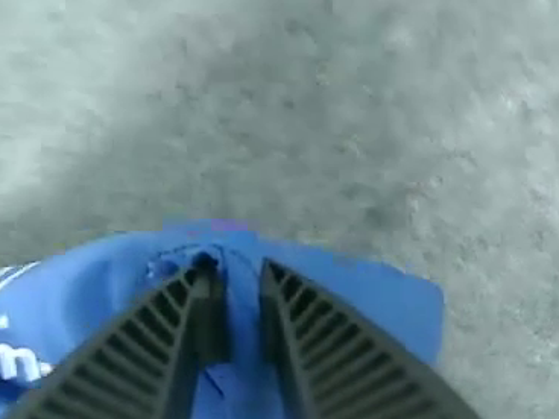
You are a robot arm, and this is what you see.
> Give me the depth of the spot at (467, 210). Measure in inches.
11.3 inches.
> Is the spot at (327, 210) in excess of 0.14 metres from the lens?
Yes.
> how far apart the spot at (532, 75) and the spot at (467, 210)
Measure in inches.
2.4 inches.
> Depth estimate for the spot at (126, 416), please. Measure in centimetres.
9.3 centimetres.
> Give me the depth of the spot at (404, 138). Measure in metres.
0.292 metres.
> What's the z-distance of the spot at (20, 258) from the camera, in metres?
0.319 metres.
